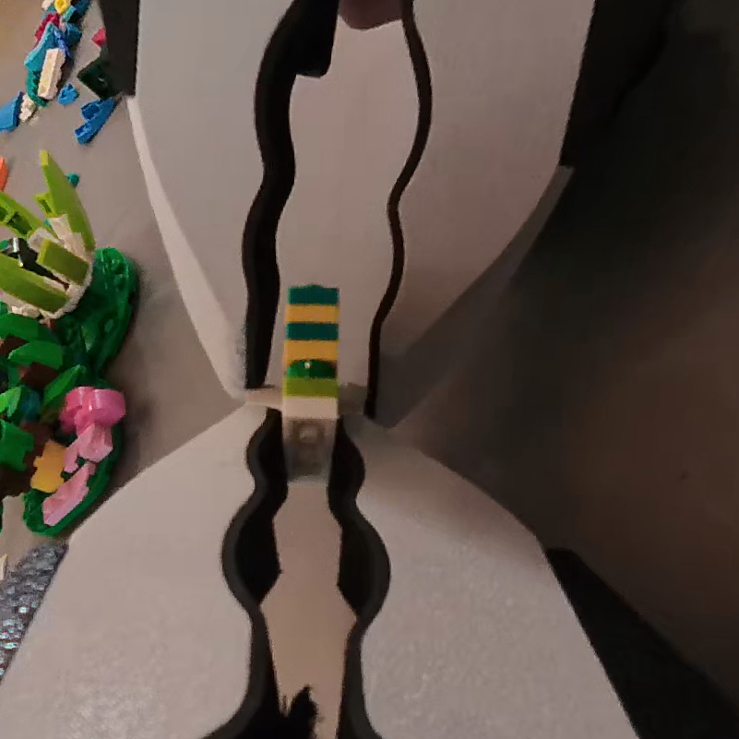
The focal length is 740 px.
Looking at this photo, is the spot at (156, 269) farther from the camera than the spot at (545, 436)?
Yes
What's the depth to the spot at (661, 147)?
~6.2 in
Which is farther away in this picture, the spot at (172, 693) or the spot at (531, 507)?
The spot at (531, 507)
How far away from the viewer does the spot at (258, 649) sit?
~3.0 in
